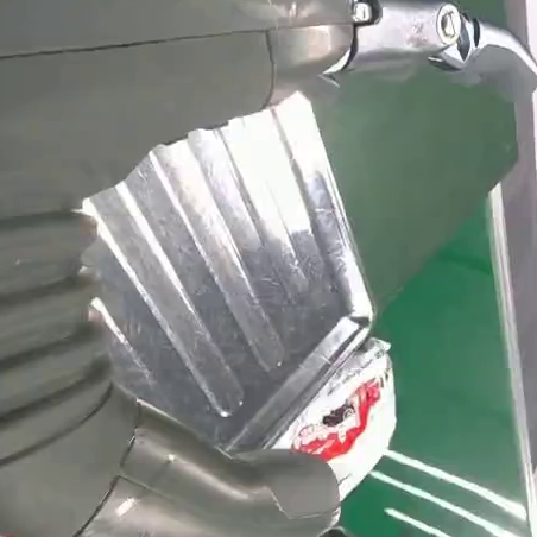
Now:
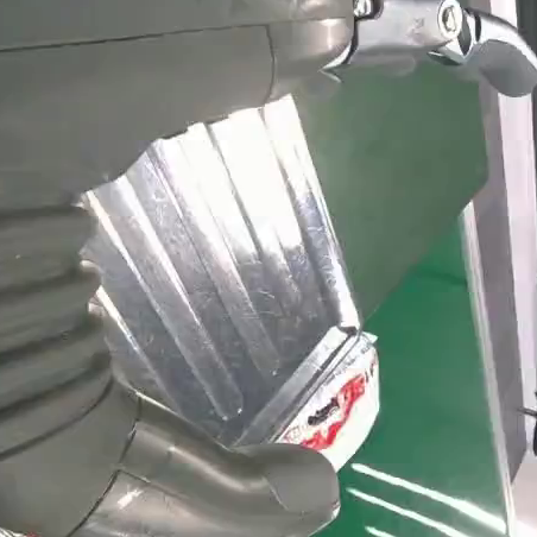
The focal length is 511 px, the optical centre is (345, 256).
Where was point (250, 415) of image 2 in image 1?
[251, 410]
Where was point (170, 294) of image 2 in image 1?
[161, 280]
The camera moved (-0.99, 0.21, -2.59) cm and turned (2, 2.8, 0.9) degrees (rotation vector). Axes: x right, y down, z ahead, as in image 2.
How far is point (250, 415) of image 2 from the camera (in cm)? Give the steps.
In image 1: (251, 410)
Lens distortion: small
With the camera's turn undone = (251, 410) rotated by (-2, -2.8, -0.9) degrees = (226, 433)
Disparity in x = 226 - 250 = -24 px
Pixels from centre = 226 - 345 = -119 px
Depth = (focal length * move right - pixels from centre * move ahead) / disparity = (511 * (-0.99) - (-119) * (-2.59)) / (-24) = (-505.89 - 308.21) / (-24) = -814.1 / (-24) = 33.9 cm
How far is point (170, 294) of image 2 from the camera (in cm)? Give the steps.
In image 1: (161, 280)
Lens distortion: small
With the camera's turn undone = (161, 280) rotated by (-2, -2.8, -0.9) degrees = (132, 302)
Disparity in x = 132 - 170 = -38 px
Pixels from centre = 132 - 345 = -213 px
Depth = (focal length * move right - pixels from centre * move ahead) / disparity = (511 * (-0.99) - (-213) * (-2.59)) / (-38) = (-505.89 - 551.67) / (-38) = -1057.56 / (-38) = 27.8 cm
